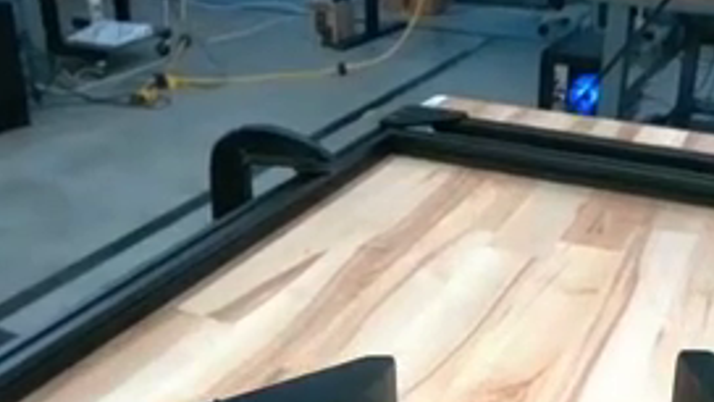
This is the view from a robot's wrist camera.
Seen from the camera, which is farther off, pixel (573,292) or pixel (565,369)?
It would be pixel (573,292).
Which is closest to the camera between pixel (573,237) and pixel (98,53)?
That's pixel (573,237).
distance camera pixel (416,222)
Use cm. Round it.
That's 63 cm.
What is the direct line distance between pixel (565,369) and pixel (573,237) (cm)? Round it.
Approximately 17 cm.
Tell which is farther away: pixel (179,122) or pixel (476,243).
Pixel (179,122), it's more distant.
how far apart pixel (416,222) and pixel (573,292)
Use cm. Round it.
They're about 14 cm apart.
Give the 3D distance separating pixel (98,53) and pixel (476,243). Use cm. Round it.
Around 378 cm.
